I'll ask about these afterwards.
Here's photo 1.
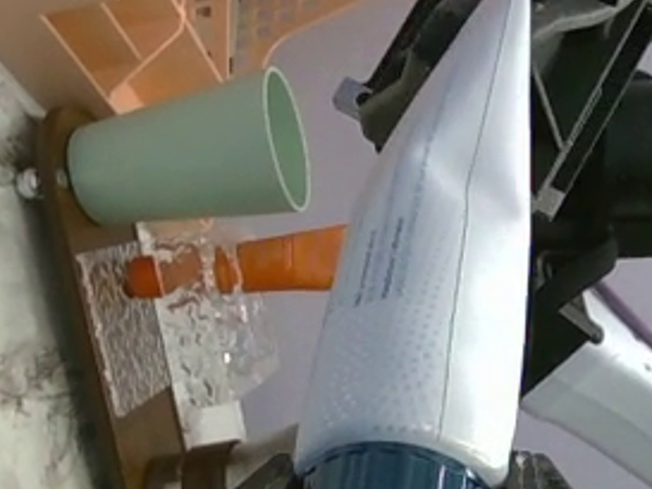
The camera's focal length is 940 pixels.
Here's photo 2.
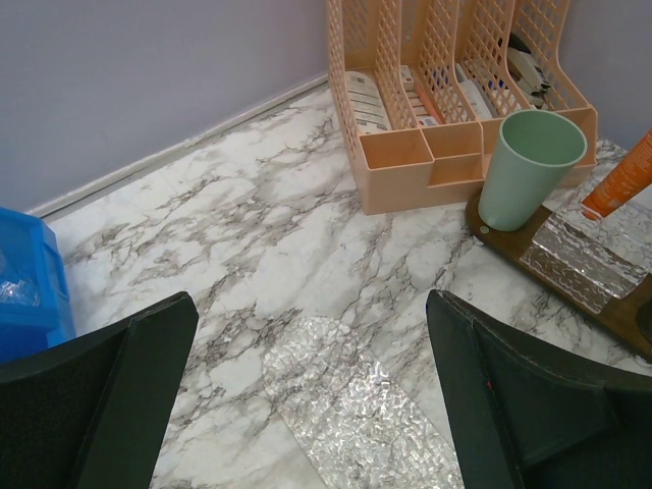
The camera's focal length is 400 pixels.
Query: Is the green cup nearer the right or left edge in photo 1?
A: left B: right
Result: A
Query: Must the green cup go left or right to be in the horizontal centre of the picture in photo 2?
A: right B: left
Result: B
